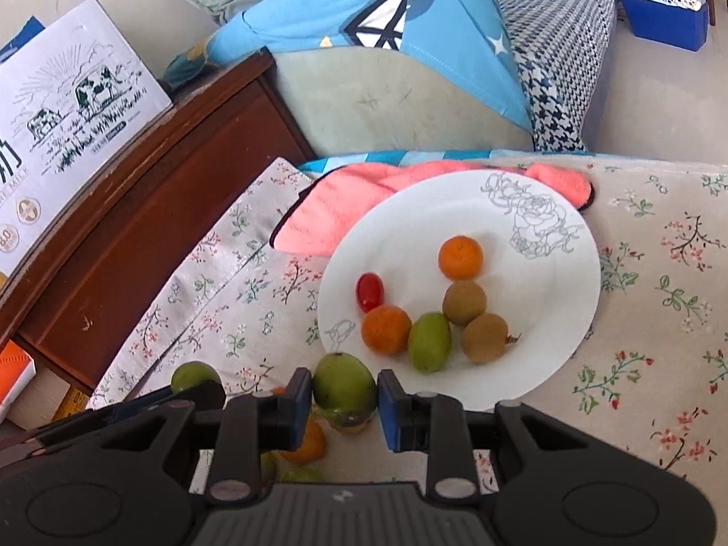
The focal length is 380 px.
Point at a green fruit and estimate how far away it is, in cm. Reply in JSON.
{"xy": [431, 340], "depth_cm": 21.5}
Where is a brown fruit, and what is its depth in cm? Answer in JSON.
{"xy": [465, 297], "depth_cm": 22.0}
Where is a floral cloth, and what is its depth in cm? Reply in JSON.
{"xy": [662, 377], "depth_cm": 15.4}
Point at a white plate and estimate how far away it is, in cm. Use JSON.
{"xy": [540, 277], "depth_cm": 22.7}
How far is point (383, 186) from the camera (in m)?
0.35
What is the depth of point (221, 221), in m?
0.44
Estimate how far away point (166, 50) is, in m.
0.62
